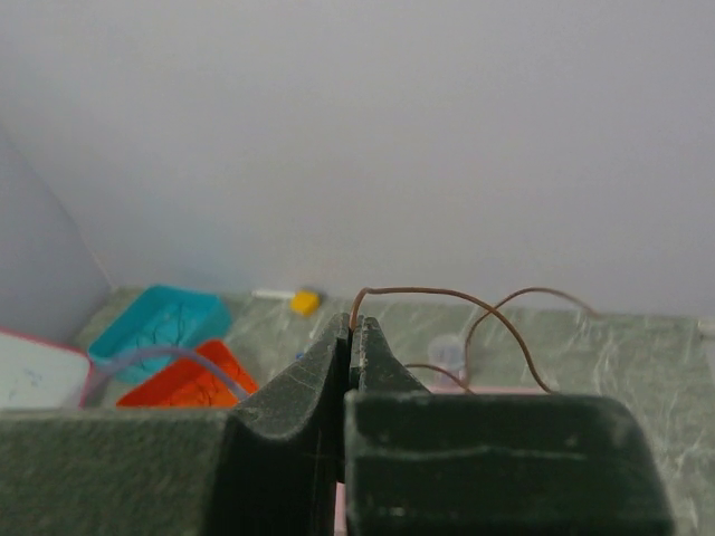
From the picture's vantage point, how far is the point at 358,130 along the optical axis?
675 mm

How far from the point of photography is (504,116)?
60.1 cm

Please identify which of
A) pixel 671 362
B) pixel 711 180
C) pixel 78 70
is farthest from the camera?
pixel 78 70

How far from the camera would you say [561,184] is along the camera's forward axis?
0.64 m

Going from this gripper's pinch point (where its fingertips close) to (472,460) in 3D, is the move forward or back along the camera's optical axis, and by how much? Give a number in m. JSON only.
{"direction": "back", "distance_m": 0.119}

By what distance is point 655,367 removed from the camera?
0.66 m

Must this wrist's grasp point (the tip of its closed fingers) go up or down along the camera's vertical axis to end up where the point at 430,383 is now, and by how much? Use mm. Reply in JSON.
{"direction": "down", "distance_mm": 155}

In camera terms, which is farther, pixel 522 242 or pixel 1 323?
pixel 1 323

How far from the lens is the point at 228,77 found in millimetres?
680

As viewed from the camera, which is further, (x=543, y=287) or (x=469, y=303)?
(x=469, y=303)

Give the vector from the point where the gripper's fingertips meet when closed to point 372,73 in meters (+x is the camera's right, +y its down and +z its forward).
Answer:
(0.020, -0.267, 0.466)

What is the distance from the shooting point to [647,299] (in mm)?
715

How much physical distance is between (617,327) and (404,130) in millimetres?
441

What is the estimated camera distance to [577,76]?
21.44 inches

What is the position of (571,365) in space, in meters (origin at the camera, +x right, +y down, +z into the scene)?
(0.312, 0.142, 0.693)

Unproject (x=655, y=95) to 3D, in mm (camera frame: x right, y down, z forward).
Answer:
(338, -196, 532)

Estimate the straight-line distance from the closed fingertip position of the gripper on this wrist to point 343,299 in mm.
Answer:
755

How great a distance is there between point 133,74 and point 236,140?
0.17 metres

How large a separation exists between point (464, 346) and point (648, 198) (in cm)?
33.5

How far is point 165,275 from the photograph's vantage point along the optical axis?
3.362 ft

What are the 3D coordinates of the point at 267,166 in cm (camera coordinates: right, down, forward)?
(-14.0, -15.8, 76.4)

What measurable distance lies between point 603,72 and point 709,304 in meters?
0.40

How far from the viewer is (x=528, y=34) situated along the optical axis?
1.738 feet

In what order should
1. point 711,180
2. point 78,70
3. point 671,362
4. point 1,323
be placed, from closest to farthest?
point 711,180, point 671,362, point 78,70, point 1,323

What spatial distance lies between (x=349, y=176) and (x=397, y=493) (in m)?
0.72

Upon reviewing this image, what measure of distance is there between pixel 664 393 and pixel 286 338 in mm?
581

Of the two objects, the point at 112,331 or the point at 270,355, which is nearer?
the point at 270,355
